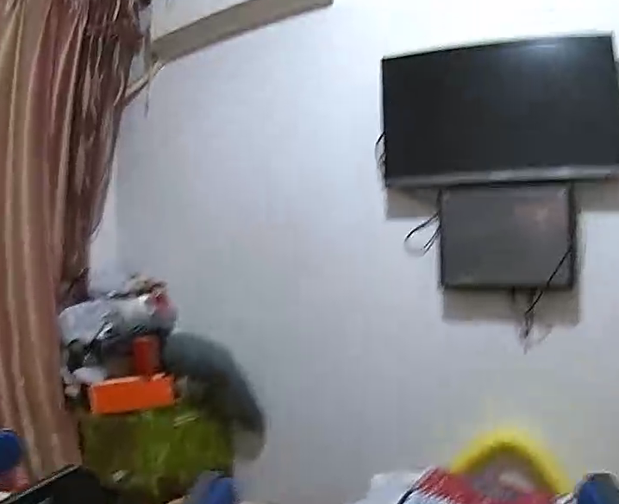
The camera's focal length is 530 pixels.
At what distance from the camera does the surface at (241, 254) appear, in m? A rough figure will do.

I'd say 1.96 m.

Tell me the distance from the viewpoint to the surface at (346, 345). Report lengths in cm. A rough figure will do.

It's 172 cm away.

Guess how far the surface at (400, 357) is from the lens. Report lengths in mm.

About 1621 mm from the camera.

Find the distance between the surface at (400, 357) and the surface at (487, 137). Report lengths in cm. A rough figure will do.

Approximately 72 cm.

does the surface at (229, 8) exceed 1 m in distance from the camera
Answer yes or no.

Yes

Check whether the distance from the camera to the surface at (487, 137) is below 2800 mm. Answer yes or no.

Yes

